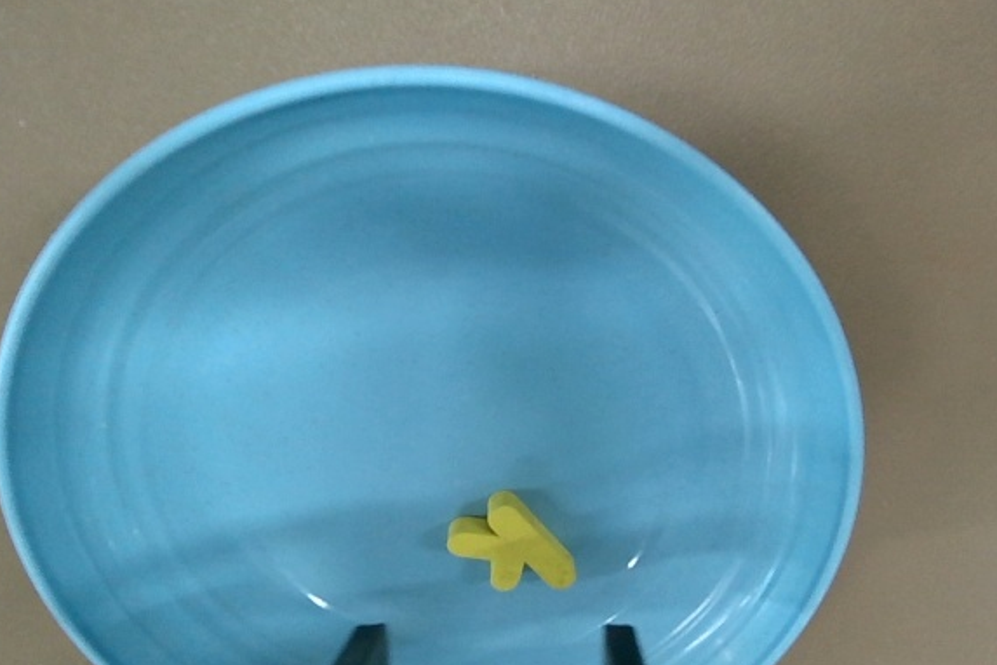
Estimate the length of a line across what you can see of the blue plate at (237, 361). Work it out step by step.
Real size ≈ 19.0 cm
Edges: (20, 294), (837, 566)
Apparent size = √((837 − 20)² + (566 − 294)²) = 861 px
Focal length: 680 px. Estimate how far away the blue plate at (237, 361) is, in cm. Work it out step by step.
Depth = focal length × real size ÷ apparent size = 680 × 19.0 ÷ 861 = 15.0 cm
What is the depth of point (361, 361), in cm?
16.2
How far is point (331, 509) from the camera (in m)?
0.18
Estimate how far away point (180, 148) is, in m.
0.12
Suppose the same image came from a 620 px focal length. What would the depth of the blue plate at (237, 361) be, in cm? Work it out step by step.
Depth = focal length × real size ÷ apparent size = 620 × 19.0 ÷ 861 = 13.7 cm
